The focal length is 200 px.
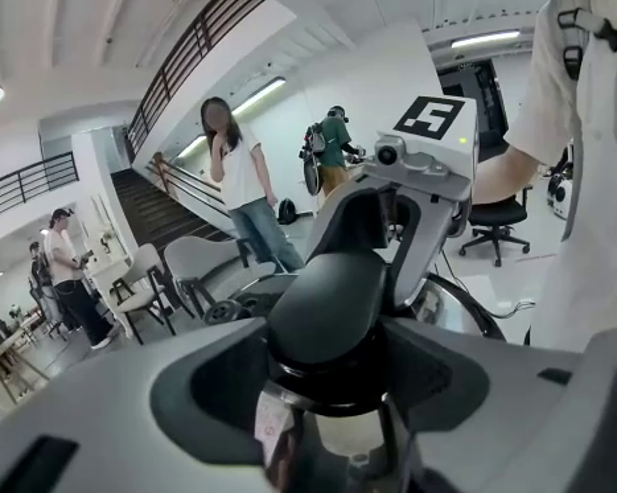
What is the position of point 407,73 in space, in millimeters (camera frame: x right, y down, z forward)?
(1289, -2247, 1867)

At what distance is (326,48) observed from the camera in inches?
82.05

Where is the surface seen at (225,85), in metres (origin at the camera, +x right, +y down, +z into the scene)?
(-1.157, -2.128, 2.083)

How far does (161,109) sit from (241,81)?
1891mm

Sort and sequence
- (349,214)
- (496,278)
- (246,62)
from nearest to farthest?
1. (349,214)
2. (496,278)
3. (246,62)

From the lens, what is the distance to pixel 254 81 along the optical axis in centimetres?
250.5

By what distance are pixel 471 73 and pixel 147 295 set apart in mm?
6887

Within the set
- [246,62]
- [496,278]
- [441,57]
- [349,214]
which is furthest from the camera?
[441,57]

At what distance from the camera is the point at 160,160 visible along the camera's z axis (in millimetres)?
3398

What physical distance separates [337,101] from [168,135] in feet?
9.841

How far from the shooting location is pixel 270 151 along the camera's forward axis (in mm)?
3435

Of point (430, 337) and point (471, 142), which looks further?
point (471, 142)

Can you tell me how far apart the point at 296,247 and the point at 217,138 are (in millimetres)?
1684

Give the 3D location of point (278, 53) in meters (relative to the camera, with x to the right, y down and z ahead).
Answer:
(-0.447, -2.557, 1.956)

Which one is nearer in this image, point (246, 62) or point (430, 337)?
point (430, 337)

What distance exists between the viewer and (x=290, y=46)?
1.869 metres

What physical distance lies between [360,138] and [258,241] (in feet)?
7.403

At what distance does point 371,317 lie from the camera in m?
0.090

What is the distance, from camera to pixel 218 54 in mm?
1681

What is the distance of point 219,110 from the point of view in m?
1.062

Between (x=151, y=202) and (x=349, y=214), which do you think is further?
(x=151, y=202)

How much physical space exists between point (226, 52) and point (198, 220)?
262.6 centimetres

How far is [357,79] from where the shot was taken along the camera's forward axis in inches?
86.22
